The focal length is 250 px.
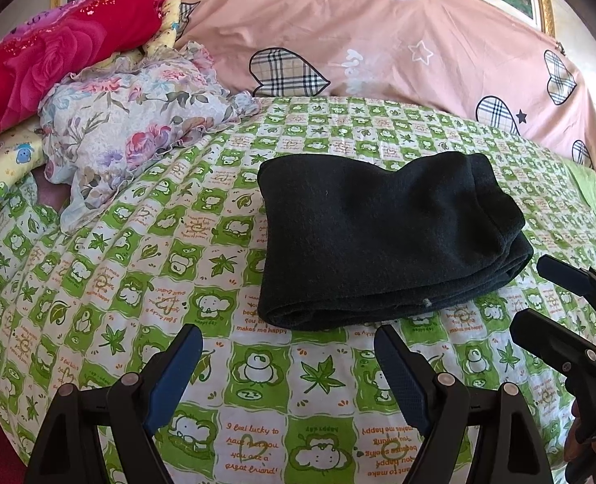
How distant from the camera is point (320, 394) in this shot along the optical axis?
129 mm

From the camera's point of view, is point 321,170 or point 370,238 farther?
point 321,170

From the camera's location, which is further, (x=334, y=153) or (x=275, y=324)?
(x=334, y=153)

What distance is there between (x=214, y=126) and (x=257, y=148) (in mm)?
136

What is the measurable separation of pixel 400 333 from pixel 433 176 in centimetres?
13.2

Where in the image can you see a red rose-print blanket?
(47, 44)

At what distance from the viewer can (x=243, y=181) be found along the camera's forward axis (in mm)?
307

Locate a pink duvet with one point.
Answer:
[395,44]

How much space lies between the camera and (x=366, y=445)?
10.2 cm

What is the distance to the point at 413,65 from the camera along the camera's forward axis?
1.375 feet

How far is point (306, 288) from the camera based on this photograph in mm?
135

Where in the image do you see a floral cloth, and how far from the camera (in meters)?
(137,118), 0.310 meters

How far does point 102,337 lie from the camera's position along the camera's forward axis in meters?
0.144

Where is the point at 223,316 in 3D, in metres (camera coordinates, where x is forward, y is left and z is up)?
(0.171, 0.054, -0.054)

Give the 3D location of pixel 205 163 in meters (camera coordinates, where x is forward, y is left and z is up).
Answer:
(0.323, 0.127, 0.110)

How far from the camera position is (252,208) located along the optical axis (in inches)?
10.64

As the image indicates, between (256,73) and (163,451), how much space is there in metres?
0.661

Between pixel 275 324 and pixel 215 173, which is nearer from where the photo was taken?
pixel 275 324

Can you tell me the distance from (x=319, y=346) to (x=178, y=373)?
0.099 m

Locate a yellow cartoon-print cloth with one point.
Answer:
(2, 176)

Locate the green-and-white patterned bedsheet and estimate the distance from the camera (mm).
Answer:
[252,393], 130 mm

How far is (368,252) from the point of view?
152 mm
